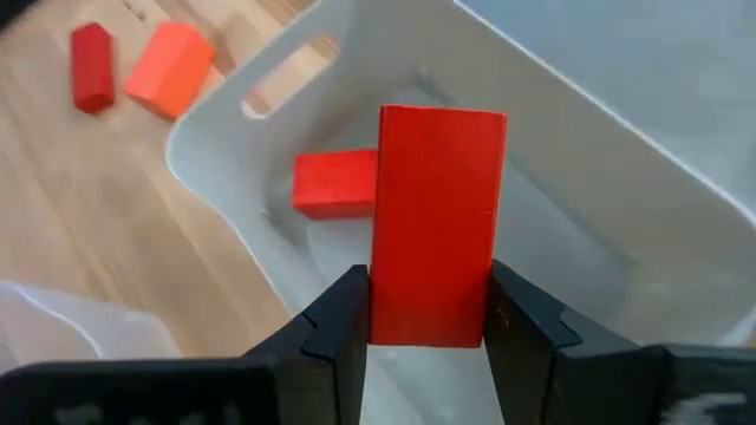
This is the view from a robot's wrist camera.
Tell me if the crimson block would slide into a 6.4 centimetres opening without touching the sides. Yes.
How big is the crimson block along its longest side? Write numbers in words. Six centimetres.
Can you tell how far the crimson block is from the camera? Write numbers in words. Nine centimetres.
